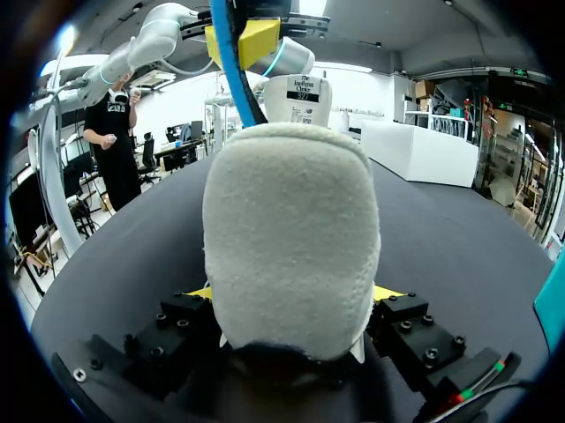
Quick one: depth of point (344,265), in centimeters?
5.7

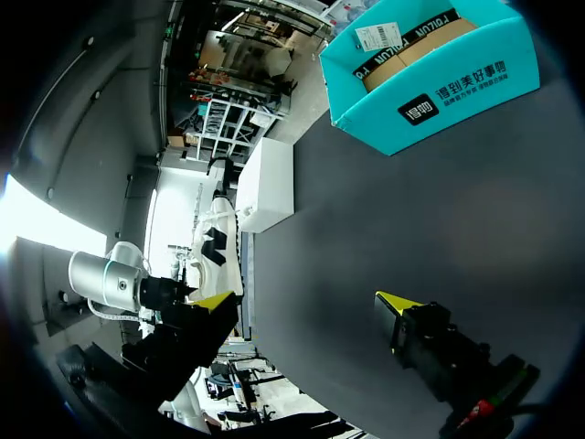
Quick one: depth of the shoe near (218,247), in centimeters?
39.4

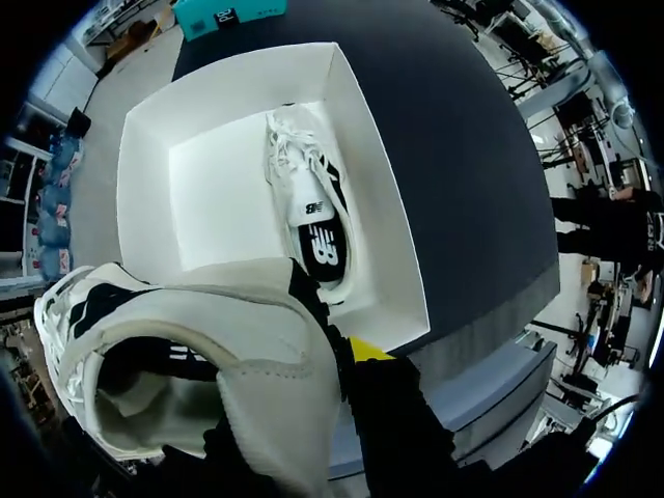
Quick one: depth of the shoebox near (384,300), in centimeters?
32.8

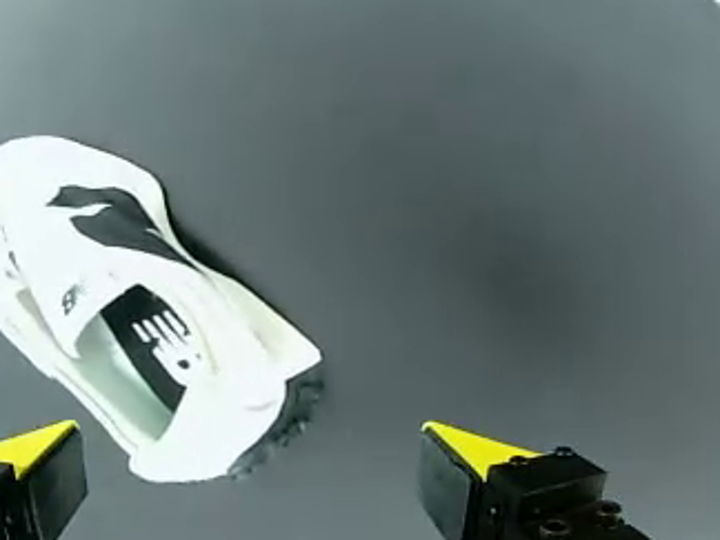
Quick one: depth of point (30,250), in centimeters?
19.1

